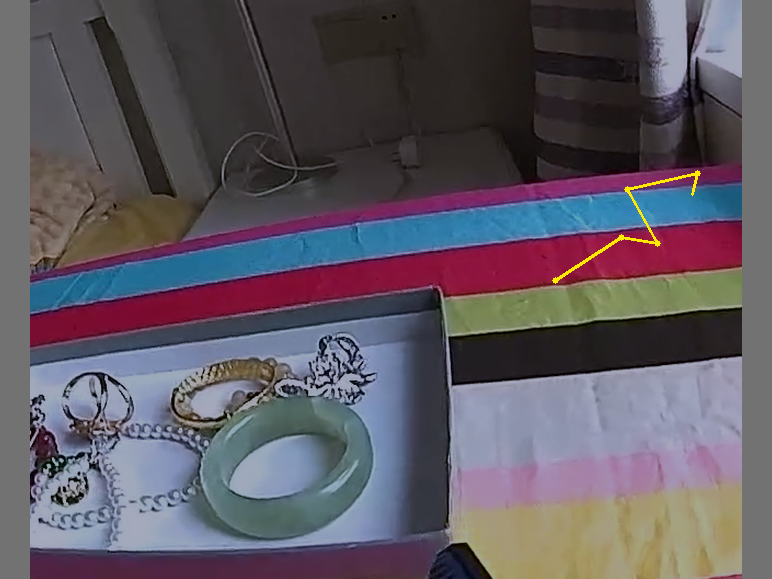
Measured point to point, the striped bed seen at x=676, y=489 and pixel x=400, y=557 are 12.6 cm apart.
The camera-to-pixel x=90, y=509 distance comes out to 29.9 cm.
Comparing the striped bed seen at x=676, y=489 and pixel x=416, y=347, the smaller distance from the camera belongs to the striped bed seen at x=676, y=489.
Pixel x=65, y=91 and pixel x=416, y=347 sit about 105.5 cm from each other.
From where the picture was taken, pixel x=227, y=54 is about 114.1 cm away.
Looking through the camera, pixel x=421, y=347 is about 37.2 cm away.
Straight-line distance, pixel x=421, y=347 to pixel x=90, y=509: 19.6 cm.
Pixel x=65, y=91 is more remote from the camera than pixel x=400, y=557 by 90.7 cm.
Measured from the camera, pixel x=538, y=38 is 86.9 cm away.
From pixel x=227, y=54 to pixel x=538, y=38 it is 56.3 cm.
